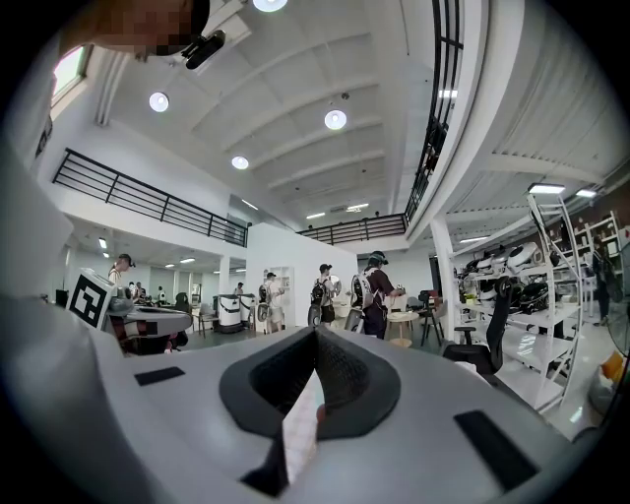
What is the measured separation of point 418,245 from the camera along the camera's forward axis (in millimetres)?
4982

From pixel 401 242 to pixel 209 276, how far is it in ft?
35.077

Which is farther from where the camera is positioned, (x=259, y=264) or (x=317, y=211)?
(x=317, y=211)

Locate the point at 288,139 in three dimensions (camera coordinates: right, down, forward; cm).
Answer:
(-94.4, -405.7, 445.3)

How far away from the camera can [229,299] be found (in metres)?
3.666

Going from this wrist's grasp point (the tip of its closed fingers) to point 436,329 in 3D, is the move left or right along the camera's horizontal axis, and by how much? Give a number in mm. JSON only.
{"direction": "right", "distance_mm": 2051}

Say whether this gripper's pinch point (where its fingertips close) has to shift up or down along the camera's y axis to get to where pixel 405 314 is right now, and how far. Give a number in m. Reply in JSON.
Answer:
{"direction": "down", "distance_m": 0.874}

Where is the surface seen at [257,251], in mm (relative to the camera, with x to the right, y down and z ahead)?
(-2041, -83, 5012)

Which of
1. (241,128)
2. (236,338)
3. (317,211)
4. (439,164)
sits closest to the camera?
(439,164)

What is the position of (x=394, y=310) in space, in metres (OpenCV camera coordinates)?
(3.127, 2.258, 5.309)

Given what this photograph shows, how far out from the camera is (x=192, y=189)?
3.796 m

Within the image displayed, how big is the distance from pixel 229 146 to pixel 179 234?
143.12 inches

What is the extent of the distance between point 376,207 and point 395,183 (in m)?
3.290

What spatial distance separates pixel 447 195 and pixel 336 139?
4523mm

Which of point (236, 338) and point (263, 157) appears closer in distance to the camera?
point (236, 338)

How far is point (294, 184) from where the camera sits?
22.222 ft

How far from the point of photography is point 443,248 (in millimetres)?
2269

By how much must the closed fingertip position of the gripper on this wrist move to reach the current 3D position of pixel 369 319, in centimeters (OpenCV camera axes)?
(66.5, 74.7, 156.3)

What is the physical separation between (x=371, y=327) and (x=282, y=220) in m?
7.175

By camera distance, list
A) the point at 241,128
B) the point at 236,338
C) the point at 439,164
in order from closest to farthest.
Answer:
1. the point at 439,164
2. the point at 236,338
3. the point at 241,128

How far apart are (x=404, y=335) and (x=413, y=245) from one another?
3.214 metres

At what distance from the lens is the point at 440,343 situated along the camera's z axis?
1864 mm

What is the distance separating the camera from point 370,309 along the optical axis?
5.544 feet

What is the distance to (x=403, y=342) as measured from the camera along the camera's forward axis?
185.6 cm

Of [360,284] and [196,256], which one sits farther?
[196,256]

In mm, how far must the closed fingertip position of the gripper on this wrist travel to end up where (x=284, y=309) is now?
4285

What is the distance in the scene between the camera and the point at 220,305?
138.94 inches
